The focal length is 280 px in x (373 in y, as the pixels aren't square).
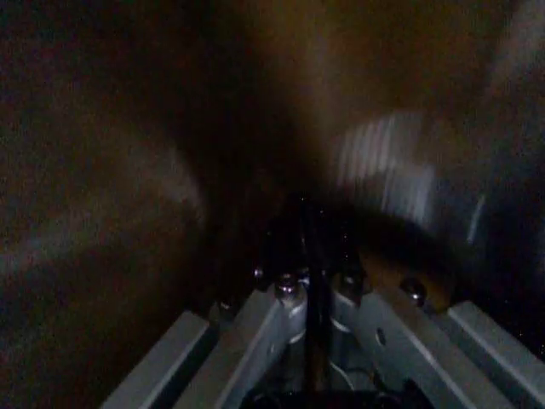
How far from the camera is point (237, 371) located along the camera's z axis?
62 mm

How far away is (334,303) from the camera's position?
3.36 inches

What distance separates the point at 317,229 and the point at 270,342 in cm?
4.6

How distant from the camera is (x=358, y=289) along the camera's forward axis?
0.284ft

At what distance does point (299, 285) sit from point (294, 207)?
0.157 feet

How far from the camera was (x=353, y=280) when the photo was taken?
87 millimetres

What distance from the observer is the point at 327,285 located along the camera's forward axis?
8.9 cm

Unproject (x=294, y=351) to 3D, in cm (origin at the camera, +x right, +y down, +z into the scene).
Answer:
(0.8, 3.6, 9.0)

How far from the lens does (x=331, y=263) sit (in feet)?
0.312

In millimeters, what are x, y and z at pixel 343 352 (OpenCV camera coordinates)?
(25, 37, 91)

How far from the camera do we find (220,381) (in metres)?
0.061

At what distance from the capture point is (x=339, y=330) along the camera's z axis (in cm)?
8.7

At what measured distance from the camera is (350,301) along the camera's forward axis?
0.083 metres

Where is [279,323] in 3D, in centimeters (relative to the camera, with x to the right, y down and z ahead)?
(0.3, 2.6, 8.1)
